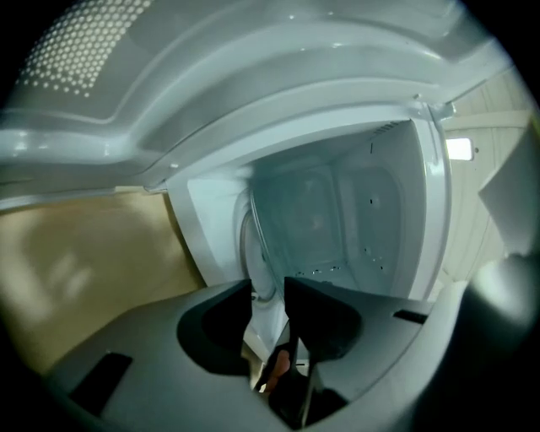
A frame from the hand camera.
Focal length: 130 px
What is the Euclidean distance between pixel (308,217) and pixel (328,127)? In inches, please. A rough figure will do.
About 11 inches.
Which lies at the greater depth: pixel (328,127) or pixel (308,217)?
Pixel (308,217) lies farther out.
which one closer to camera, pixel (241,197) or pixel (347,280)?
Pixel (241,197) is closer.
what depth is pixel (273,211) at
In inches, please. A rough figure will do.
About 13 inches from the camera.
depth from camera for pixel (279,126)
In inches, please. A rough figure will do.
3 inches.
Find the depth of pixel (375,160). In inches, please. A rough figure will do.
Approximately 4 inches.
